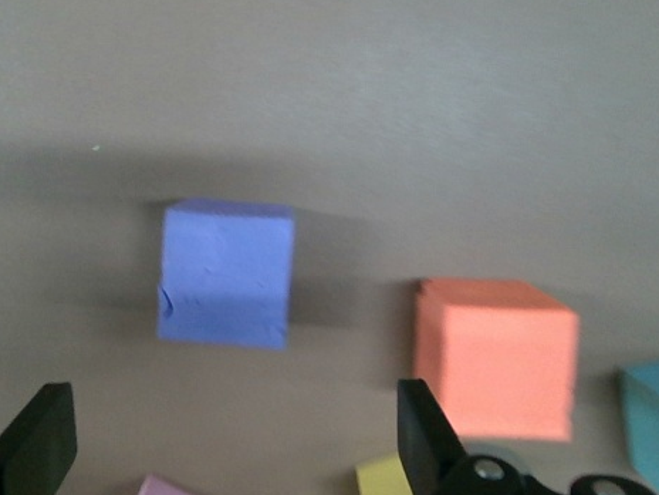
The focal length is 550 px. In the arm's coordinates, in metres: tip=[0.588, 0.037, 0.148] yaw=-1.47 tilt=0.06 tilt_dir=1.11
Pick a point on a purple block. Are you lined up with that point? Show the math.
Purple block: pixel (226, 272)
Where the gripper would land: (257, 302)
Gap right in the image: about -0.014 m
Gap up in the image: about 0.013 m
Image right, in the arm's axes = (cos(yaw), sin(yaw)) = (cos(-1.47), sin(-1.47)) = (0.101, -0.995)
Image up, in the arm's axes = (-sin(yaw), cos(yaw)) = (0.995, 0.101)
Move = gap right * image right + gap up * image up = -0.014 * (0.101, -0.995) + 0.013 * (0.995, 0.101) = (0.012, 0.015) m
Target = tip + move = (0.588, 0.037) + (0.012, 0.015) = (0.600, 0.052) m
Length of the move = sqrt(0.012^2 + 0.015^2) = 0.019 m
Lined up (within 0.02 m)? 0.019 < 0.02, so yes
